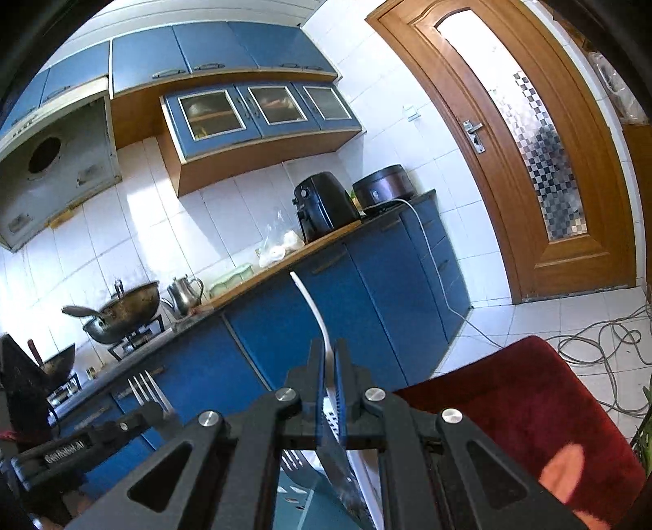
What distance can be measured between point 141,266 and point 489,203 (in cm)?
168.9

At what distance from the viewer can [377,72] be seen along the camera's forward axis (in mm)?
1056

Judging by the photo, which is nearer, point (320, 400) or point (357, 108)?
point (320, 400)

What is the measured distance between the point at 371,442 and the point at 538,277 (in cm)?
147.4

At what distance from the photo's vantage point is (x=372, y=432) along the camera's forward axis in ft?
0.228

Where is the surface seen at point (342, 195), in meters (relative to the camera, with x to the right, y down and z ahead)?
(0.072, -0.404, 1.099)

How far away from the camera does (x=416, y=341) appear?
3.354 ft

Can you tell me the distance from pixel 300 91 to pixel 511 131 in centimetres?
112.3

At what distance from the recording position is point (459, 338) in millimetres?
1229

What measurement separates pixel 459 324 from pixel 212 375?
1.280 meters

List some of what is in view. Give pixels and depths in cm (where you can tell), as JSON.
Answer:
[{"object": "wok", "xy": [118, 310], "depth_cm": 52.1}, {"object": "white plastic fork", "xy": [312, 304]}]

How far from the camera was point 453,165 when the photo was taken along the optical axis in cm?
110.1

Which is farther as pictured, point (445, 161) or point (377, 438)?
point (445, 161)

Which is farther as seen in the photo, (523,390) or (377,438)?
(523,390)

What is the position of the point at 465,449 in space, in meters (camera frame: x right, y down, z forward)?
(0.040, 0.048, 0.052)

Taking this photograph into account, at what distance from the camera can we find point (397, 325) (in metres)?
0.958

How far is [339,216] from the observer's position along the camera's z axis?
3.517 feet

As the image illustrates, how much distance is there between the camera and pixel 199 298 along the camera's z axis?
91.0 cm
